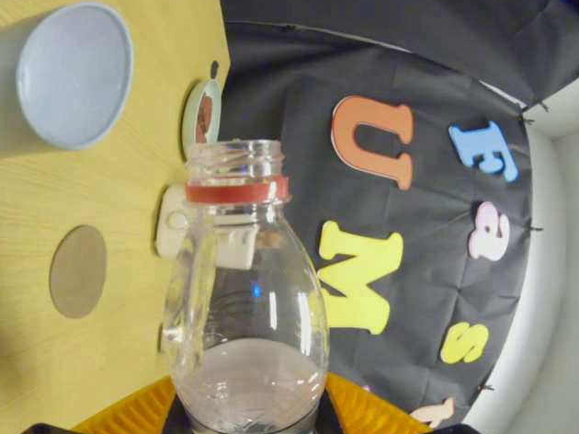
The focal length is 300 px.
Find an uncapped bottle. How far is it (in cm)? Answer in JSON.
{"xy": [246, 319], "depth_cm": 8.8}
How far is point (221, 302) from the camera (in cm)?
8.9
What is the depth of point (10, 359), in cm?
17.0
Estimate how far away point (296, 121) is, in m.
0.809
